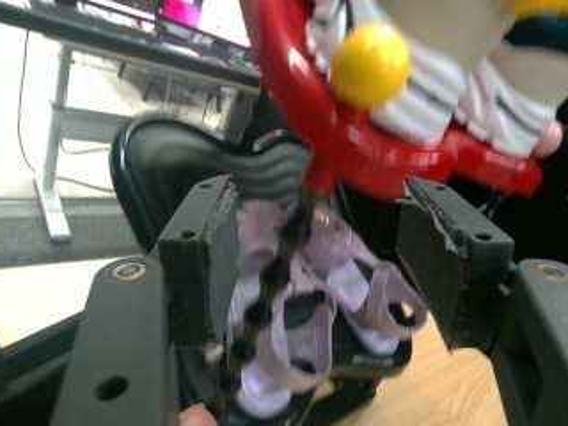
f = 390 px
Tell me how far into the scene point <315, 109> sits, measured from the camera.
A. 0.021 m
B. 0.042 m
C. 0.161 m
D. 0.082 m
C. 0.161 m
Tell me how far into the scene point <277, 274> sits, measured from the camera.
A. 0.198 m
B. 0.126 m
A. 0.198 m
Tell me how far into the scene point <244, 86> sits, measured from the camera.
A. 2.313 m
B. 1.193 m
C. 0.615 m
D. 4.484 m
B. 1.193 m
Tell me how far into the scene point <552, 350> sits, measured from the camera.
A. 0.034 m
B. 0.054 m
B. 0.054 m
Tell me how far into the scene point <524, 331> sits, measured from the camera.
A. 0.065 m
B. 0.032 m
A. 0.065 m
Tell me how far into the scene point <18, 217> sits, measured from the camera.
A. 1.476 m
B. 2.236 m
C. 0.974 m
A. 1.476 m
